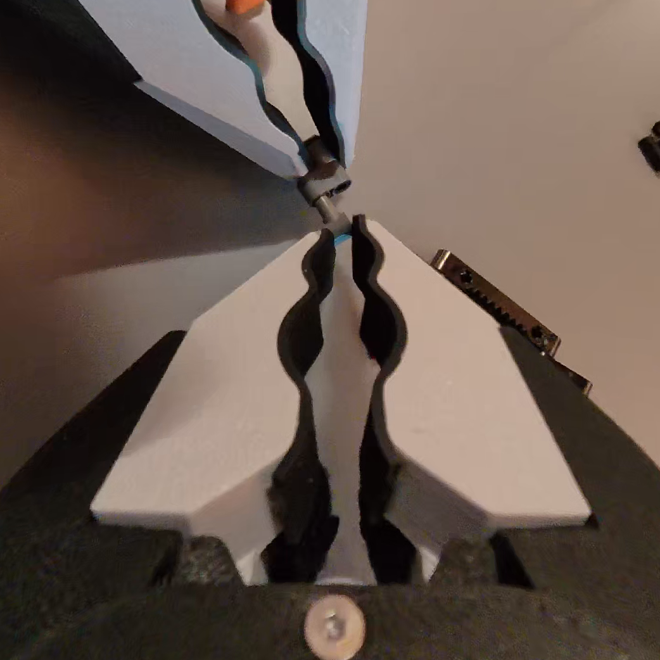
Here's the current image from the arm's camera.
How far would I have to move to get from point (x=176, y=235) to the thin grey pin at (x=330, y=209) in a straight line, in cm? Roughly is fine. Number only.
5
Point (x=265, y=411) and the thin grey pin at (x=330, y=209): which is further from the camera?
thin grey pin at (x=330, y=209)
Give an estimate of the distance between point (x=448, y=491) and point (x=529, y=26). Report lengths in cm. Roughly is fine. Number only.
21
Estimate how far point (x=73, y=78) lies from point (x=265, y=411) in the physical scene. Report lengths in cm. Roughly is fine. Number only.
13
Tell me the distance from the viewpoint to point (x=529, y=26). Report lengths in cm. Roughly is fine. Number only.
20
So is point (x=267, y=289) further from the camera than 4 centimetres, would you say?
Yes
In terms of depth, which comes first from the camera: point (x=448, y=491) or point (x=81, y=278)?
point (x=448, y=491)
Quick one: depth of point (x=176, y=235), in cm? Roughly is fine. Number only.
15
